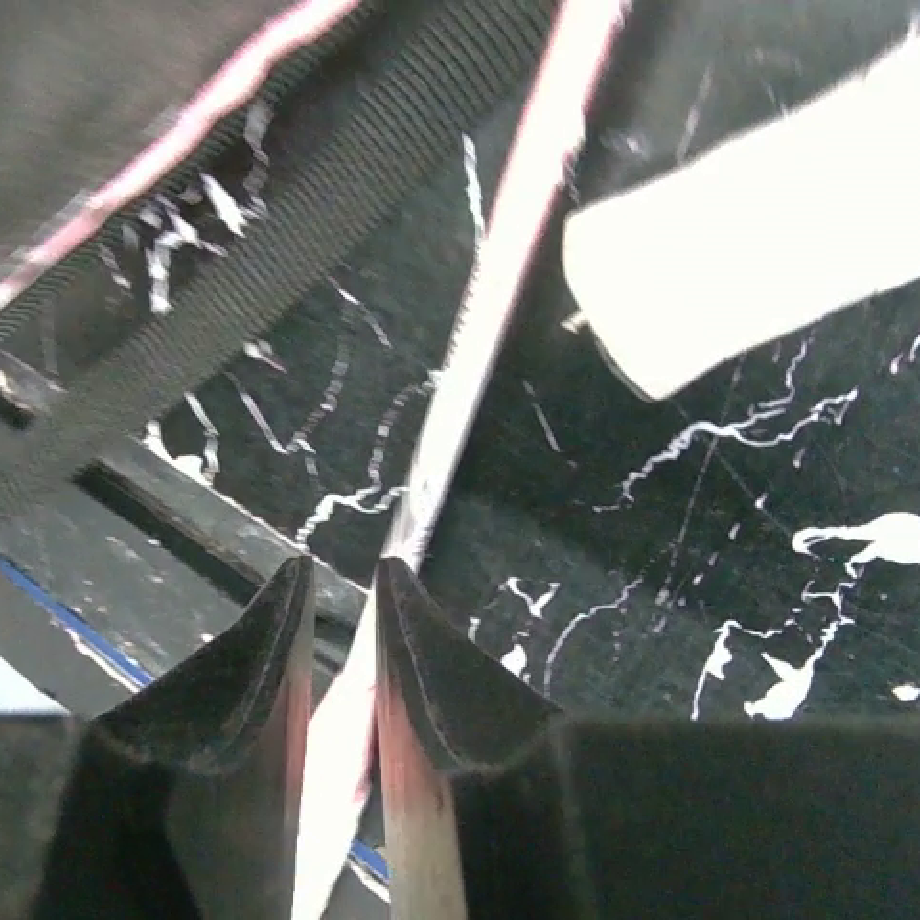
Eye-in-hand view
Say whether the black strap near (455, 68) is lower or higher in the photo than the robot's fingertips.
higher
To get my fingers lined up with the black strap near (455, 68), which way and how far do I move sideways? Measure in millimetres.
right by 19 mm
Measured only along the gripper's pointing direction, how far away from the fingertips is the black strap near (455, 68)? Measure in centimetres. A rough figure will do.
roughly 6 cm
